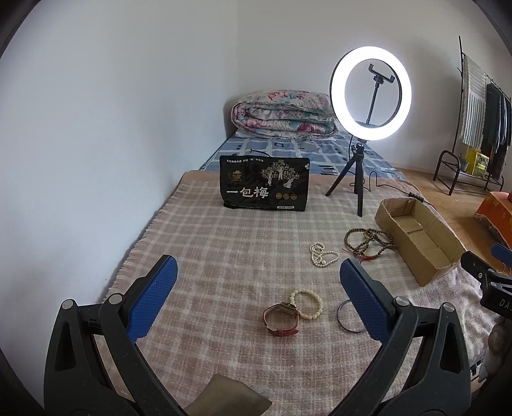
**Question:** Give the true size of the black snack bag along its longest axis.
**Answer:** 23.4cm.

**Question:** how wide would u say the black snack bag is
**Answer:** 14.2cm.

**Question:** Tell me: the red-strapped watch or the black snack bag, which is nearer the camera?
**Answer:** The red-strapped watch.

